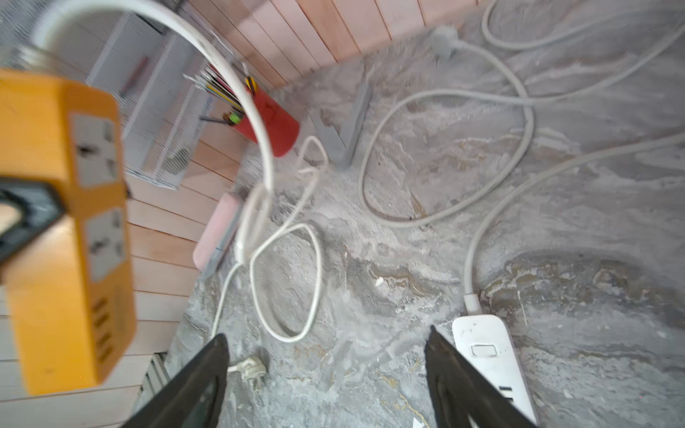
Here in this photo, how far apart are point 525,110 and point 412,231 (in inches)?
6.59

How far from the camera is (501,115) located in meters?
0.271

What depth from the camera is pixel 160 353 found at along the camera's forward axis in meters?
0.614

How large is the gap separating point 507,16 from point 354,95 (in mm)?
232

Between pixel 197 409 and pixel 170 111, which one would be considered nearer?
pixel 197 409

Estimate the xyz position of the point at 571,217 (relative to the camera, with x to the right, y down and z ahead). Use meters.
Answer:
(0.211, 0.005, 0.207)

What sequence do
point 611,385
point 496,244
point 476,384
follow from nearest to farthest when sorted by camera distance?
point 476,384 → point 611,385 → point 496,244

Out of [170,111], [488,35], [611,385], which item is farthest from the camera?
[170,111]

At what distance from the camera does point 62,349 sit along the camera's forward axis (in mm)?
134

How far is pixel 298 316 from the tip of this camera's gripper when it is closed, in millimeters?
288

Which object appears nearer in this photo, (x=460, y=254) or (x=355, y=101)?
(x=460, y=254)

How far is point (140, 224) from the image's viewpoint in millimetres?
560

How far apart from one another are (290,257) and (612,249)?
370 millimetres

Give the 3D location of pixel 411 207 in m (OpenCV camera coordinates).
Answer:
(0.105, -0.004, 0.304)

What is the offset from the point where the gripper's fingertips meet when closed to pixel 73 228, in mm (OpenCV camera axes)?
(-131, -42, 27)

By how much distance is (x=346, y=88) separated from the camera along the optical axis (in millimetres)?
470

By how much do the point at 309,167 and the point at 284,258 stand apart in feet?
0.547

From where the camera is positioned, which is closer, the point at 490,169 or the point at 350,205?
the point at 490,169

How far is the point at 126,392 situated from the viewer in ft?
1.888

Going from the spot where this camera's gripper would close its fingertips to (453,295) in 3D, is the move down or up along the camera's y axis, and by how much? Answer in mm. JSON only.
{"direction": "down", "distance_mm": 30}

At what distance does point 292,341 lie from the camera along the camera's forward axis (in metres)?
0.351

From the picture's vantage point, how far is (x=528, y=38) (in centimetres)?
28.0

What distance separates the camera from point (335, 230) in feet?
1.217

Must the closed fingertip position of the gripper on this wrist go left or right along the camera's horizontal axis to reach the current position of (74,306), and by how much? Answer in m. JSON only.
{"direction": "left", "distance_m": 0.140}

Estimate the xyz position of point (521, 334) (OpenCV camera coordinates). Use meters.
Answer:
(0.164, 0.098, 0.203)

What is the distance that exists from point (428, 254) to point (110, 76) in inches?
25.20

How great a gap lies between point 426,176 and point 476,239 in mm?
102
